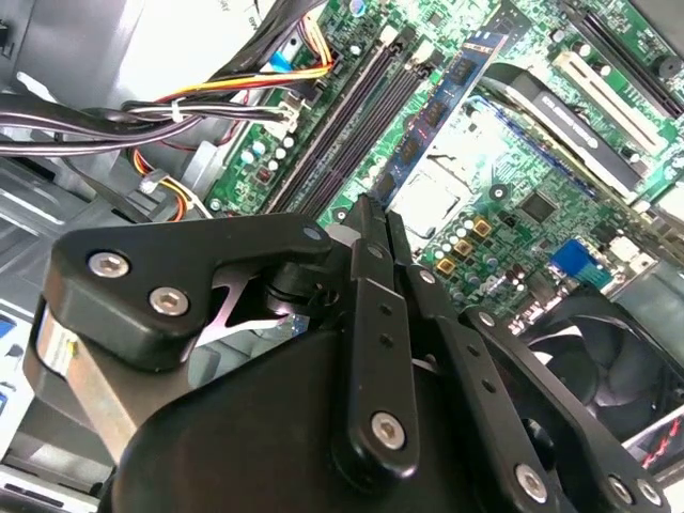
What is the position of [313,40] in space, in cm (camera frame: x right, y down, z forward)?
(-1.3, -10.3, 20.3)

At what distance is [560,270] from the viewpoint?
0.30 meters

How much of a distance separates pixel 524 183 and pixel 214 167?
8.11 inches

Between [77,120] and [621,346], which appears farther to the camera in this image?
[621,346]

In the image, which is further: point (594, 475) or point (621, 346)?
point (621, 346)

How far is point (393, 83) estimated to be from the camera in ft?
0.80

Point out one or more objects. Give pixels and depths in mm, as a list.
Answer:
- black fan (609, 354): 225 mm

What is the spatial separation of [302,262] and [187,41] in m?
0.21

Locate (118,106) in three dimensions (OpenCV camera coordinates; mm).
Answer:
(-145, -96, 274)

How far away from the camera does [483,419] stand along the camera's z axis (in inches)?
2.98

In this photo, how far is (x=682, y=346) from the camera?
22.0 centimetres

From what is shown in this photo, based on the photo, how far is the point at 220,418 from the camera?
0.06 meters

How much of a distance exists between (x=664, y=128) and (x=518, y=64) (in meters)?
0.10

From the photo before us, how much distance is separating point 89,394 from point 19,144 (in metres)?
0.16

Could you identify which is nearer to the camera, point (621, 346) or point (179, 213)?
point (621, 346)

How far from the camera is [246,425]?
6.3 cm

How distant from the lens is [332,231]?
14.0 centimetres

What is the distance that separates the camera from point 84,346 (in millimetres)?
72
